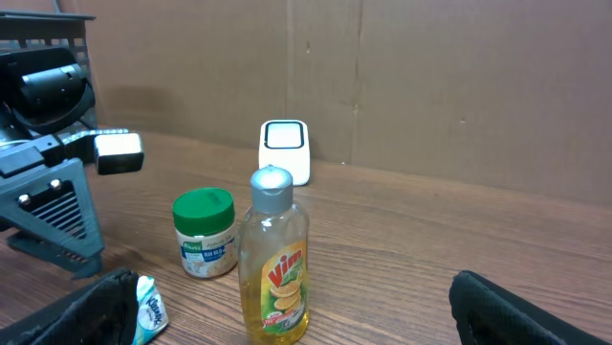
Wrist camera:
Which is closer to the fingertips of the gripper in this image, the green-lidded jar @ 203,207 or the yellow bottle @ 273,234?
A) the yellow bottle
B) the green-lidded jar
A

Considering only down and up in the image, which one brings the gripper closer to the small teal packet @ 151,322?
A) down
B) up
A

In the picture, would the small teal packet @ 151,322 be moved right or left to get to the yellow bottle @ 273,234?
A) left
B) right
B

